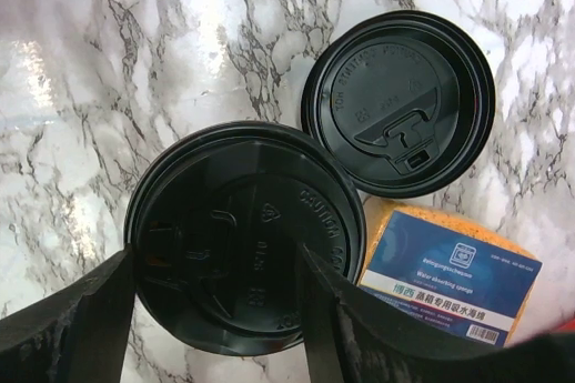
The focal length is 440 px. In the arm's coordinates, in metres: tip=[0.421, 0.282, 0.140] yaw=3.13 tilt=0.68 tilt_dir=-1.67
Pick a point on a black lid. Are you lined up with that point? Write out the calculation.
Black lid: pixel (399, 98)
Going straight down, the gripper lands at: (214, 257)
Error right in the picture: about 0.101 m
Error up in the picture: about 0.057 m
Picture right, in the arm's axes = (cos(yaw), sin(yaw)) = (cos(3.13), sin(3.13)) = (-1.000, 0.012)
Picture up, in the arm's axes = (-sin(yaw), cos(yaw)) = (-0.012, -1.000)
Move = error right * picture right + error up * picture up = 0.101 * (-1.000, 0.012) + 0.057 * (-0.012, -1.000) = (-0.102, -0.056) m
New position = tip + move = (0.421, 0.282) + (-0.102, -0.056) = (0.319, 0.226) m
Length of the move = sqrt((-0.102)^2 + (-0.056)^2) = 0.116 m
Lined up (within 0.02 m)? 0.116 >= 0.02, so no
